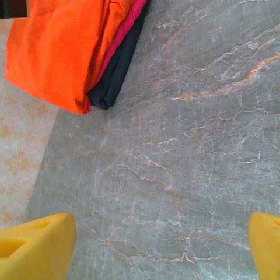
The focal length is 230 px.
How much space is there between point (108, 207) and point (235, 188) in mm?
188

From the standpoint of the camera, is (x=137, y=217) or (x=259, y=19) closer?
(x=259, y=19)

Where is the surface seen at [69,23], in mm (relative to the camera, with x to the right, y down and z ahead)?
(-95, -158, 315)

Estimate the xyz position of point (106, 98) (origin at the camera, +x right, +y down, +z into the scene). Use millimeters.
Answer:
(-51, -64, 352)

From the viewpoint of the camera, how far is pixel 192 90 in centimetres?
24.5

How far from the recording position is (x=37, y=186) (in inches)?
21.39

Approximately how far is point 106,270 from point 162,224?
0.115 metres

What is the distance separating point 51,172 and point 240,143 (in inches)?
16.51

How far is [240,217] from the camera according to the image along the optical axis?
0.177 m

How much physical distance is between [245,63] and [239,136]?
2.76 inches

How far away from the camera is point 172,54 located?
11.18 inches

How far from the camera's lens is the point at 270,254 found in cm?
7.3

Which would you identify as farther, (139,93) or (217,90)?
(139,93)

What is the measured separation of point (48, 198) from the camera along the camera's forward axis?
0.484 metres

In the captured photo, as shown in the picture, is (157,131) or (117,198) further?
(117,198)

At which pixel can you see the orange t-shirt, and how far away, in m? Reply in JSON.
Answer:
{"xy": [53, 46], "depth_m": 0.321}

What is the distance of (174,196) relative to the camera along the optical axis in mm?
234

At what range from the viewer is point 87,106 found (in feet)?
1.145
